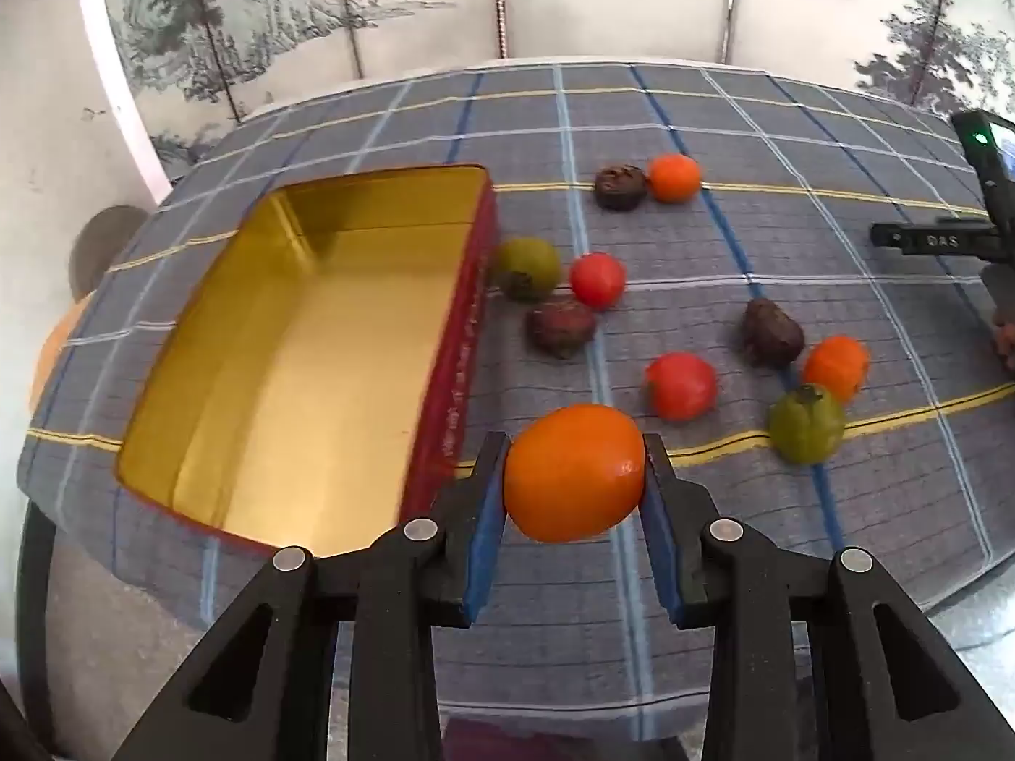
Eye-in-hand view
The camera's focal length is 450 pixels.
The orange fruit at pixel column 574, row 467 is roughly 3.3 cm across.
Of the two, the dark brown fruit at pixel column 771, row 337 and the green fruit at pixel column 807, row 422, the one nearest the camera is the green fruit.
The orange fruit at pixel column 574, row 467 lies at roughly 9.6 cm from the camera.
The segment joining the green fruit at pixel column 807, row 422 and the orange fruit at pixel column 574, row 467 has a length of 13.0 cm.
